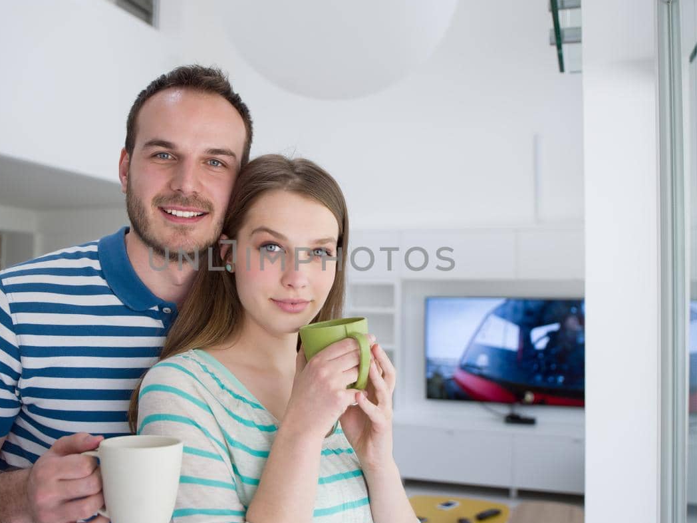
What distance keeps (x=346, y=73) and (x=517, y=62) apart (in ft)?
13.1

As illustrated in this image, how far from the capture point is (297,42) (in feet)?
6.46

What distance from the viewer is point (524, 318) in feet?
18.0

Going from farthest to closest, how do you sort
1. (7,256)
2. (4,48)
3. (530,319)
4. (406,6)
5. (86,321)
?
(7,256) → (530,319) → (4,48) → (406,6) → (86,321)

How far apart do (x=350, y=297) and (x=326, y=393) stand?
5114 millimetres

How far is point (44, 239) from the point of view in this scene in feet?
22.2

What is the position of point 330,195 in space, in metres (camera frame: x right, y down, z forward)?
(-0.03, -0.10, 1.07)

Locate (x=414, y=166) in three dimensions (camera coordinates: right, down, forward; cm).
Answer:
(55, -82, 600)

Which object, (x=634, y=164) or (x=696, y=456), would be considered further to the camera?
(x=634, y=164)

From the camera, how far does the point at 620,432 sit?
1416 mm

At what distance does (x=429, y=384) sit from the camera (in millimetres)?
5746

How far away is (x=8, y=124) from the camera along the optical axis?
12.1ft

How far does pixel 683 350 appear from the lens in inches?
53.0

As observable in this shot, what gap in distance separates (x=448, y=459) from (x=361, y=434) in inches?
183

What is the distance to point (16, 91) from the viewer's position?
374 centimetres

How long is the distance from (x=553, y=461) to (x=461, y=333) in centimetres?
115

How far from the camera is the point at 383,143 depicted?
607 centimetres

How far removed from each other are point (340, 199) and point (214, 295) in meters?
0.25

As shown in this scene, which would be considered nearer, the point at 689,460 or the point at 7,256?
the point at 689,460

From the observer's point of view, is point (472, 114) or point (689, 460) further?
point (472, 114)

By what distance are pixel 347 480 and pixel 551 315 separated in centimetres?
471

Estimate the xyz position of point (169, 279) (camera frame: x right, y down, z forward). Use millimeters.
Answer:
(-302, 31, 1159)

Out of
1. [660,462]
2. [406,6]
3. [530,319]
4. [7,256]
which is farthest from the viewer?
[7,256]
